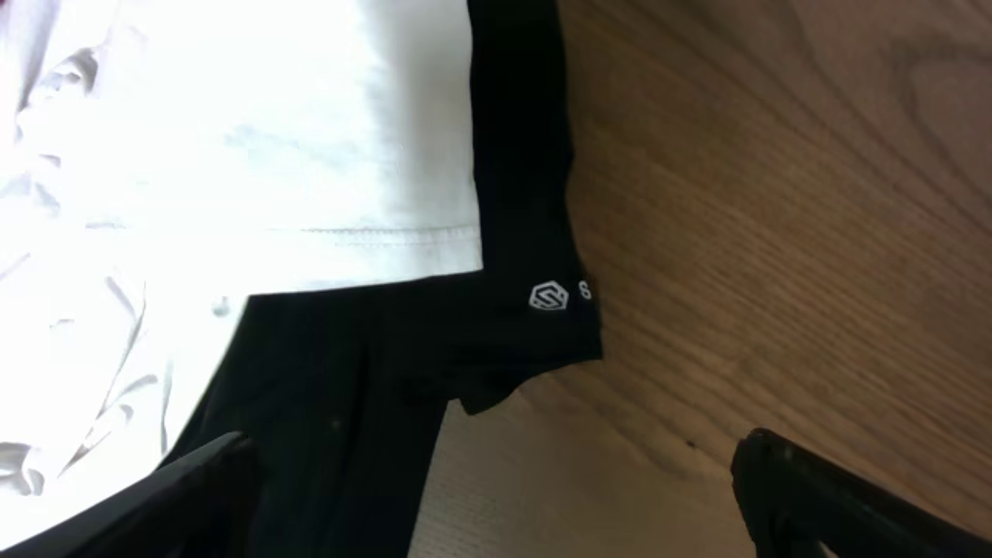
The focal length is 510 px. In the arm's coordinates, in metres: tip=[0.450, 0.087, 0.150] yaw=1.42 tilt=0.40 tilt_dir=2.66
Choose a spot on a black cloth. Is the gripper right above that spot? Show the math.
Black cloth: pixel (349, 361)
Where the gripper would land: (458, 331)
Offset right in the image ~ -0.048 m
Offset up in the image ~ -0.014 m
Image right, in the arm's axes = (cos(yaw), sin(yaw)) = (cos(1.42), sin(1.42)) = (0.150, 0.989)
Image up, in the arm's axes = (-sin(yaw), cos(yaw)) = (-0.989, 0.150)
Move = offset right * image right + offset up * image up = -0.048 * (0.150, 0.989) + (-0.014) * (-0.989, 0.150) = (0.007, -0.050) m
New position = tip + move = (0.450, 0.087) + (0.007, -0.050) = (0.457, 0.037) m
Distance to move = sqrt(0.007**2 + (-0.050)**2) = 0.050 m
Lined up (within 0.02 m)? 0.050 >= 0.02, so no
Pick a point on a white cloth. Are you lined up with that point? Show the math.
White cloth: pixel (236, 141)
Where the gripper would land: (458, 331)
Offset right in the image ~ -0.091 m
Offset up in the image ~ 0.079 m
Image right, in the arm's axes = (cos(yaw), sin(yaw)) = (cos(1.42), sin(1.42)) = (0.150, 0.989)
Image up, in the arm's axes = (-sin(yaw), cos(yaw)) = (-0.989, 0.150)
Move = offset right * image right + offset up * image up = -0.091 * (0.150, 0.989) + 0.079 * (-0.989, 0.150) = (-0.092, -0.078) m
New position = tip + move = (0.450, 0.087) + (-0.092, -0.078) = (0.358, 0.009) m
Distance to move = sqrt((-0.092)**2 + (-0.078)**2) = 0.121 m
Lined up (within 0.02 m)? 0.121 >= 0.02, so no
